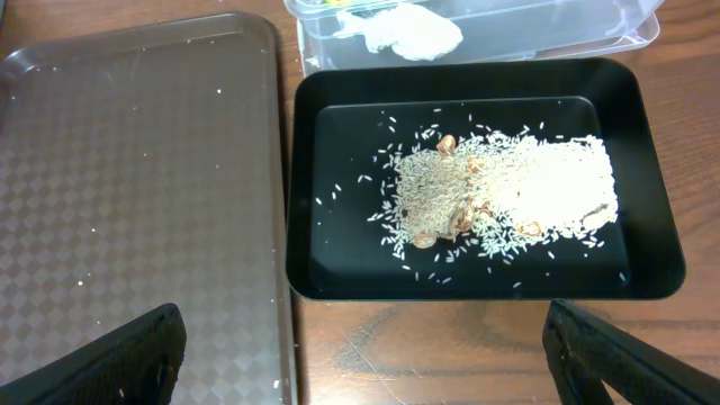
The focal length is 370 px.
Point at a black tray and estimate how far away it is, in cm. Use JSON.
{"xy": [574, 95], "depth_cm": 32.1}
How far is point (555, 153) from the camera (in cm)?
30.7
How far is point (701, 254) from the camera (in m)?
0.28
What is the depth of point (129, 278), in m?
0.31
